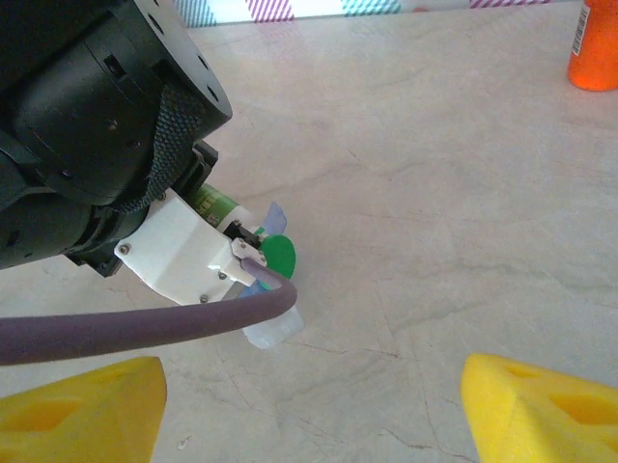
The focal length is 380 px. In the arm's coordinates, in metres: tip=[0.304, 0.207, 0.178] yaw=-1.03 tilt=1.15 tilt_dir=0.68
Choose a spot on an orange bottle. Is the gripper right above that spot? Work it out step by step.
Orange bottle: at (593, 67)
Where the gripper would land: below the image
Offset right in the image ≈ 0.204 m
Offset up in the image ≈ 0.268 m
Image right, in the arm's axes = (cos(yaw), sin(yaw)) = (cos(-1.03), sin(-1.03)) = (0.515, -0.857)
Image up, in the arm's axes = (-sin(yaw), cos(yaw)) = (0.857, 0.515)
Move = offset right × image right + offset up × image up = 0.204 × (0.515, -0.857) + 0.268 × (0.857, 0.515) = (0.335, -0.037) m
New position = tip + move = (0.304, 0.207) + (0.335, -0.037) = (0.639, 0.170) m
Length of the move = √(0.335² + (-0.037)²) = 0.337 m
Lined up (within 0.02 m)? 0.337 ≥ 0.02, so no
